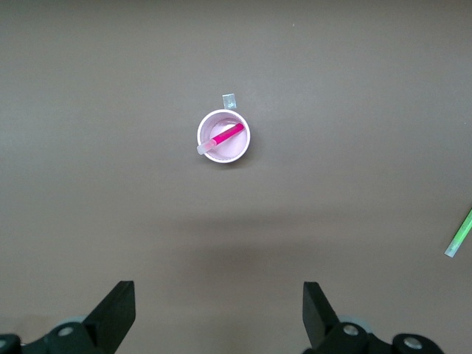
Looking at the wrist camera feed, what's the up/down separation between the marker seen at column 228, row 134 and the gripper's pointing line? Report lengths in cm. No need to be exact. Positive means up.

+11

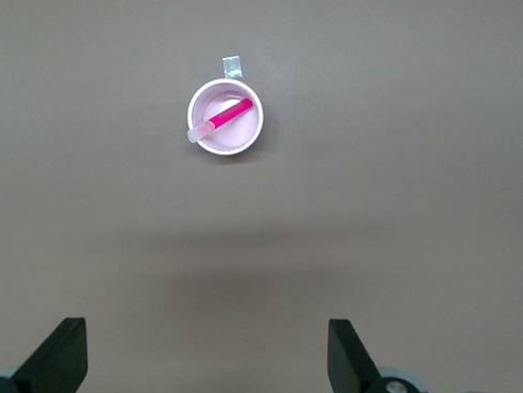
Looking at the wrist camera feed, what's the up/down separation between the pink cup seen at column 227, row 119 and the gripper's pointing line? Report lengths in cm. No need to be exact. Count up as positive.

+10

